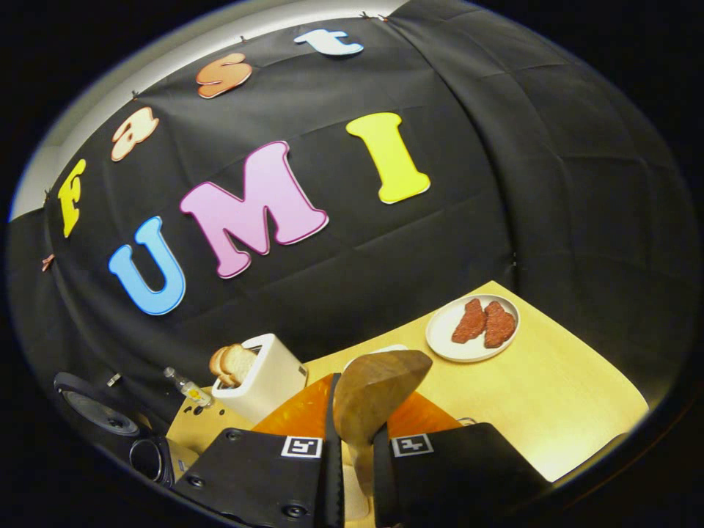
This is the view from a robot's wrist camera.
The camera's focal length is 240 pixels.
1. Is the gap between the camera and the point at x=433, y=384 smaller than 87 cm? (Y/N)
Y.
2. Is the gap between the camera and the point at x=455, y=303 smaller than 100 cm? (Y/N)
Y.
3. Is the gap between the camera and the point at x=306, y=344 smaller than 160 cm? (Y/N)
Y.
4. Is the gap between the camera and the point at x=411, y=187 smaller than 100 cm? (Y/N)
Y.
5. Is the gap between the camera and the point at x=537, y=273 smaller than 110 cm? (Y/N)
Y.
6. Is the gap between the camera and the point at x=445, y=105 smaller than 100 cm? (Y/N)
Y.
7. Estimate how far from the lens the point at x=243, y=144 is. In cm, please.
Approximately 51.2 cm.
